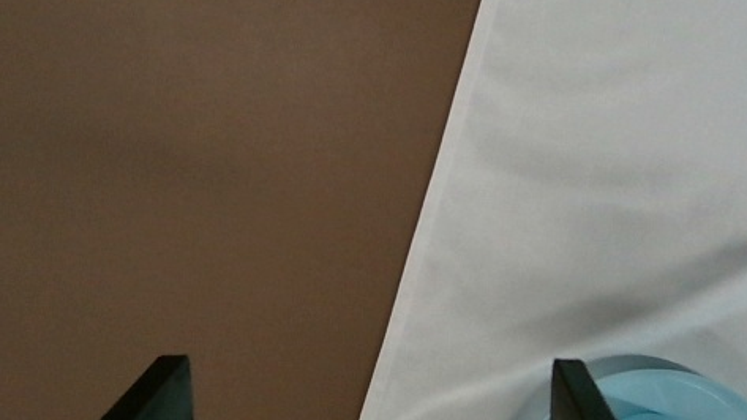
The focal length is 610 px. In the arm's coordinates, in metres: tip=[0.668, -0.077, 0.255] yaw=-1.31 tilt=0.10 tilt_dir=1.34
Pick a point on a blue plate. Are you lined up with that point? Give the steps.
Blue plate: at (719, 398)
Spot straight below the gripper: (428, 235)
Offset right in the image ≈ 0.196 m
Offset up in the image ≈ -0.113 m
Image right, in the arm's axes = (cos(yaw), sin(yaw)) = (cos(-1.31), sin(-1.31)) = (0.258, -0.966)
Image up, in the arm's axes = (-sin(yaw), cos(yaw)) = (0.966, 0.258)
Move = offset right * image right + offset up * image up = 0.196 * (0.258, -0.966) + (-0.113) * (0.966, 0.258) = (-0.059, -0.218) m
Goal = tip + move = (0.668, -0.077) + (-0.059, -0.218) = (0.609, -0.295) m
Distance to move = sqrt((-0.059)^2 + (-0.218)^2) = 0.226 m
Lined up (within 0.02 m)? 0.226 >= 0.02, so no
